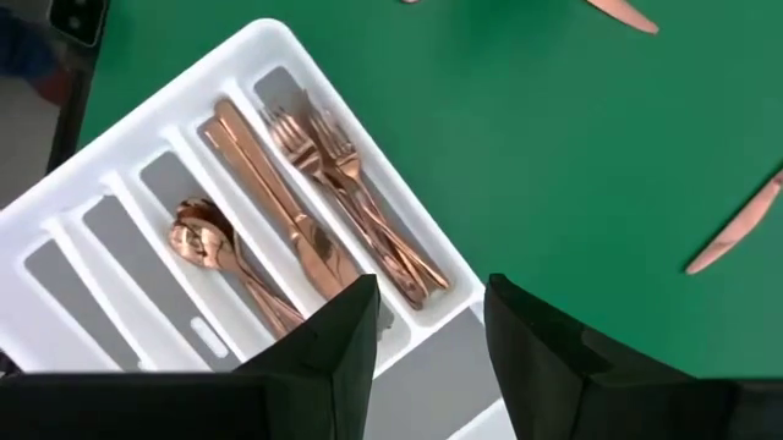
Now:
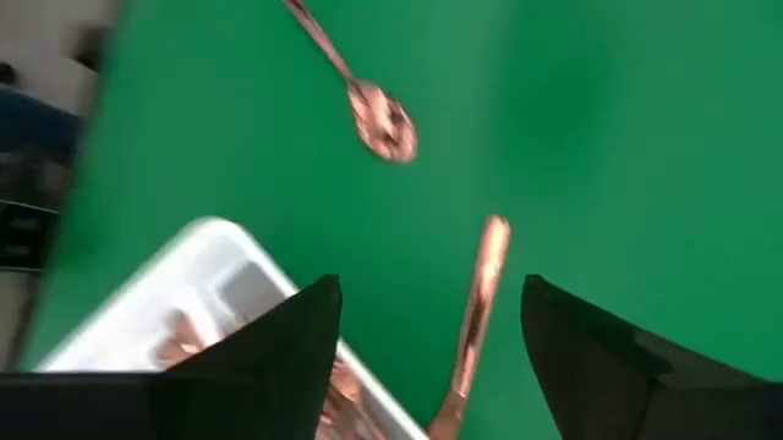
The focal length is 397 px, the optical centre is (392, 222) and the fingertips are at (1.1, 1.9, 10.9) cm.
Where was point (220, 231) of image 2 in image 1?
[272, 30]
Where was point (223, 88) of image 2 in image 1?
out of view
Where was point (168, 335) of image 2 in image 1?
[214, 114]
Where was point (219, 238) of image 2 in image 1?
[268, 38]
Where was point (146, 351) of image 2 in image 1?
[196, 127]
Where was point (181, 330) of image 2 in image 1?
[225, 112]
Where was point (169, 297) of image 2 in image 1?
[219, 83]
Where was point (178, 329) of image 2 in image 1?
[222, 111]
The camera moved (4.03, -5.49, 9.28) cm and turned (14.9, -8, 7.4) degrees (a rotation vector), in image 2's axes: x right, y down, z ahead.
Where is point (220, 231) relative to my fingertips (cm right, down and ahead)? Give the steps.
Match in image 1: (272, 30)
Lens distortion: small
With the camera's turn undone = (272, 30) rotated by (-14.9, 8, -7.4) degrees = (323, 161)
Shift in x = 323 - 220 = 103 px
Pixels from centre = 323 - 392 = -69 px
Depth = (focal length * move right - pixels from centre * move ahead) / shift = (397 * 4.03 - (-69) * 9.28) / 103 = (1599.91 - (-640.32)) / 103 = 2240.23 / 103 = 21.7 cm
Right of the camera = (x - centre x) * depth / focal length = (220 - 392) * 21.7 / 397 = -9.4 cm
Down from the camera = (y - centre y) * depth / focal length = (231 - 222) * 21.7 / 397 = 0.5 cm
Offset = (right, down, depth) - fingertips = (-9.4, 0.5, 21.7) - (1.1, 1.9, 10.9) = (-10.5, -1.4, 10.8) cm
Is that point where the fingertips would close? no
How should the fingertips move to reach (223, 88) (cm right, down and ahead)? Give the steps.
Match in image 1: out of view, so can't triangulate
Estimated depth ≈ 28.8 cm
Right of the camera ≈ -12.4 cm
Down from the camera ≈ -9.8 cm
Offset = (right, down, depth) - fingertips = (-12.4, -9.8, 28.8) - (1.1, 1.9, 10.9) = (-13.5, -11.7, 17.9) cm
Is that point where the fingertips would close? no
